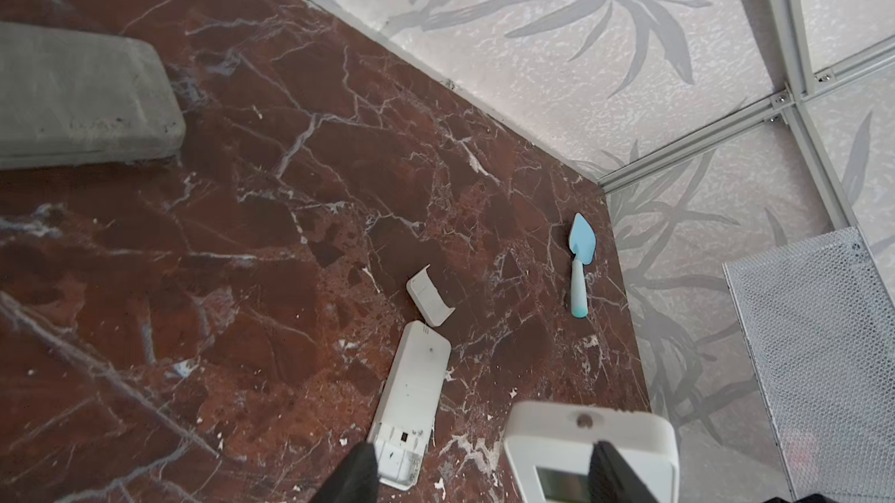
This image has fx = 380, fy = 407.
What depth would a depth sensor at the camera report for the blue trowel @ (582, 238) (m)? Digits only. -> 0.690
